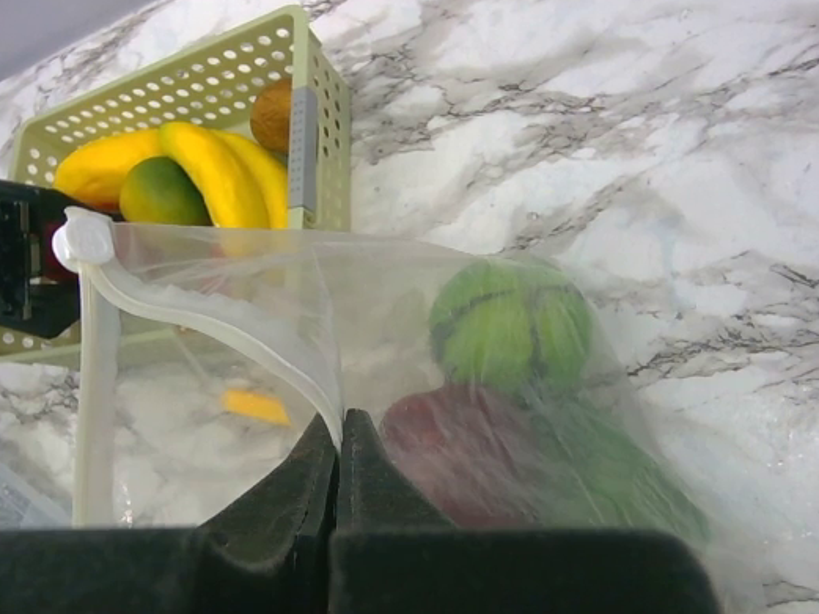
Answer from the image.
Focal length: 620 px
the green fruit at (511, 324) width, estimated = 9 cm
deeper object, the green fruit at (511, 324) vs the yellow banana at (228, 187) = the yellow banana
camera range to the bag = 34 cm
